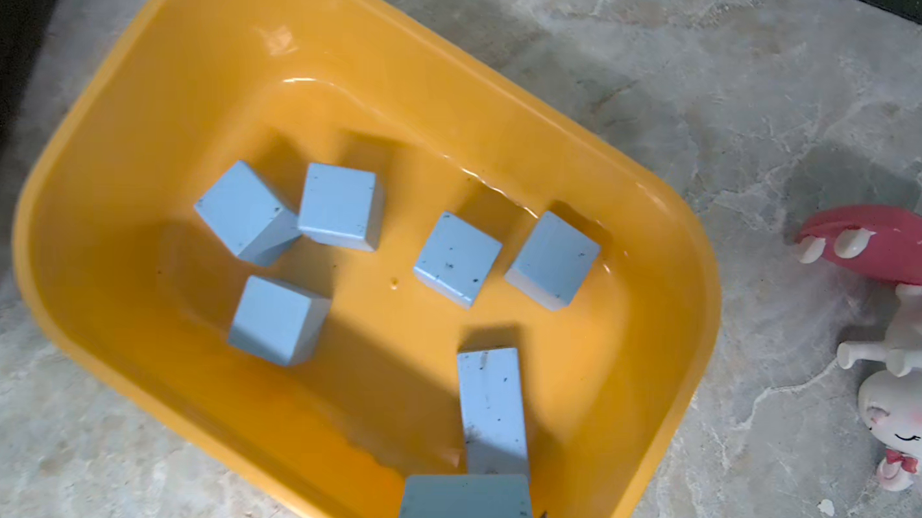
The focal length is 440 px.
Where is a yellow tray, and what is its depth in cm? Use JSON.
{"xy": [266, 66], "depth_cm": 21.6}
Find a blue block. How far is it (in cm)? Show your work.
Pixel: (241, 209)
Endpoints: (223, 243), (274, 193)
Size in the image = sqrt((274 - 223)^2 + (243 - 193)^2) = 71 px
True size ≈ 3.0 cm
Depth = focal length * true size / size in the image = 440 * 3.0 / 71 = 18.6 cm
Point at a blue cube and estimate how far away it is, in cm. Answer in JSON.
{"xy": [344, 196], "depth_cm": 18.9}
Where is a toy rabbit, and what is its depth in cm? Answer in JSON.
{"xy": [920, 412], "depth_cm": 18.7}
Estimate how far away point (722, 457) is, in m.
0.220
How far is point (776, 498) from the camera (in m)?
0.220
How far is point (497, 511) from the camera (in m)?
0.092
